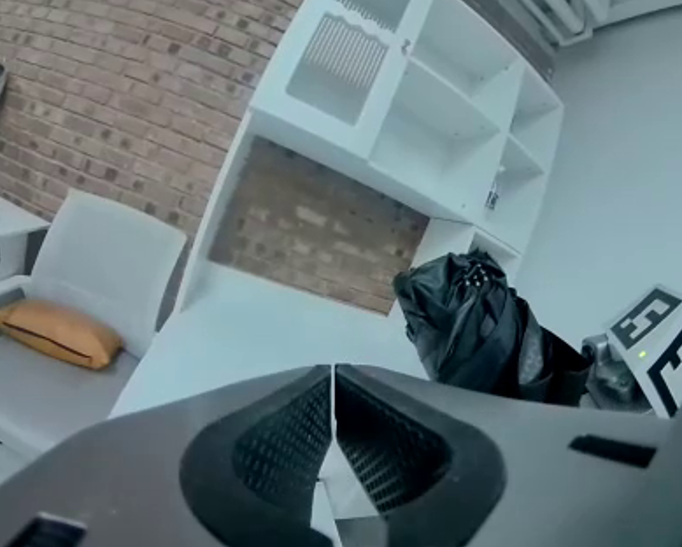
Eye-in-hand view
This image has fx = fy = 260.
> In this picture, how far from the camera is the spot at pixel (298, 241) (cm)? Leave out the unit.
91.7
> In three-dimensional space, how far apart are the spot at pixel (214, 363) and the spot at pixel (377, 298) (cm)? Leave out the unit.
73.3
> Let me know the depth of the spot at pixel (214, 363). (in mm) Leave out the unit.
478
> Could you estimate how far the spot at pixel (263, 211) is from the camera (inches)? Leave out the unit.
33.4
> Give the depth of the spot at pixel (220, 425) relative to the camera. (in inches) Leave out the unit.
2.6
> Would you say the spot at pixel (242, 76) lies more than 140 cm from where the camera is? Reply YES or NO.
NO
